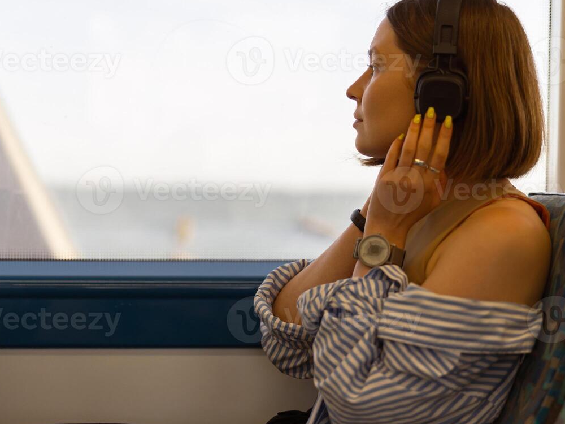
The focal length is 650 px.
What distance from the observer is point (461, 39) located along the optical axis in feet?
3.16

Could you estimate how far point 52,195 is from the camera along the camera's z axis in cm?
153

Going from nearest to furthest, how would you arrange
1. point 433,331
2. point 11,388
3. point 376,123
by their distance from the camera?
point 433,331 → point 376,123 → point 11,388

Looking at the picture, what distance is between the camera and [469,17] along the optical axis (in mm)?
966

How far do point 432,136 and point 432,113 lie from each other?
4 cm

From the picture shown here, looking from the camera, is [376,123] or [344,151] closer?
[376,123]

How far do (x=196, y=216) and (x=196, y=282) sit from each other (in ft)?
0.79

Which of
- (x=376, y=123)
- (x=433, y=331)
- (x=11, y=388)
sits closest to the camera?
(x=433, y=331)

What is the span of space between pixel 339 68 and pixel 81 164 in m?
0.65

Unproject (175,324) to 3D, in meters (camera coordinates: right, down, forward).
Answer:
(-0.22, 0.23, 1.36)

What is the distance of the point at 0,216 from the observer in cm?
151

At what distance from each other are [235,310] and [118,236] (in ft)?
1.20

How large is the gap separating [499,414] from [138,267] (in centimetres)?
87

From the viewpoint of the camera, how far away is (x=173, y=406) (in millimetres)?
1382

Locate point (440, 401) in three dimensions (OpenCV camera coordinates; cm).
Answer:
(20, 24, 84)

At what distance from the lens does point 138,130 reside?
153 cm

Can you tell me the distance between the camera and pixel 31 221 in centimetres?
152

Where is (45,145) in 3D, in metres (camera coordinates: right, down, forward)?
(-0.55, -0.16, 1.52)

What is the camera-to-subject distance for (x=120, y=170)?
1534 millimetres

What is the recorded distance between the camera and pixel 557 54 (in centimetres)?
151

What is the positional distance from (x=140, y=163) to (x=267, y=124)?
1.03 feet

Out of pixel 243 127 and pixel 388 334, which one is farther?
pixel 243 127

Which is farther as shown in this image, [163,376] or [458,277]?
[163,376]
